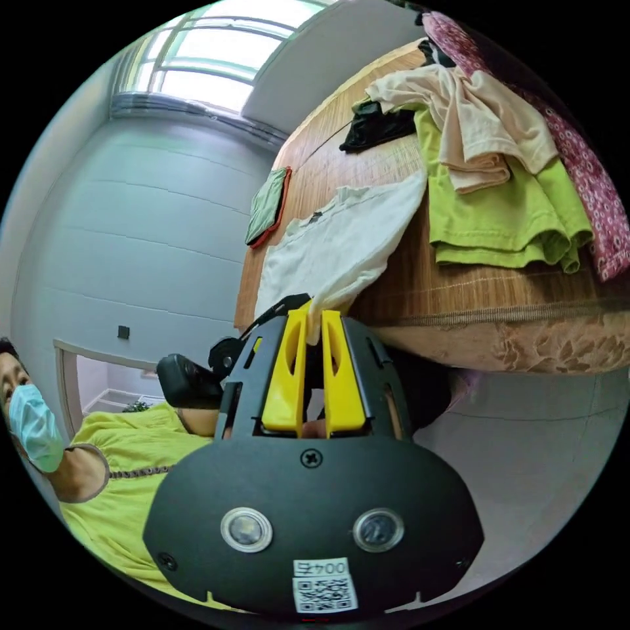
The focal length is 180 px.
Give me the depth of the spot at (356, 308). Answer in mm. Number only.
282
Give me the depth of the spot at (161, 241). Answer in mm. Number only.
1028
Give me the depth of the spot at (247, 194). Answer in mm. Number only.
1435
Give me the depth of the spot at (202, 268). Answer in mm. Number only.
1237
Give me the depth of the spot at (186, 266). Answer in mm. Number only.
1159
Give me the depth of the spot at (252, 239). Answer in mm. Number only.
803
